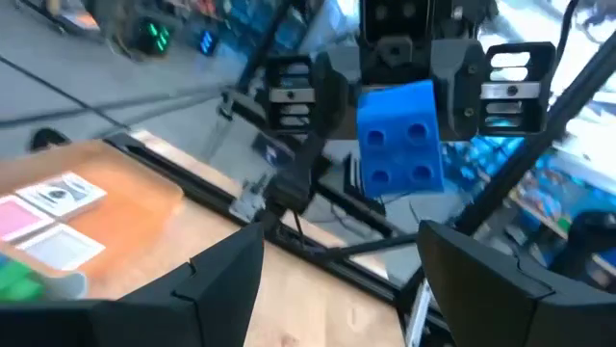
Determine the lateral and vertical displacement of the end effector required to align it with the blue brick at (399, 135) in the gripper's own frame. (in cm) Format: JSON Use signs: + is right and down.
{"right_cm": 2.4, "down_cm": -2.9}
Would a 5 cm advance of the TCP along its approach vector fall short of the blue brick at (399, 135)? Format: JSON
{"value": false}
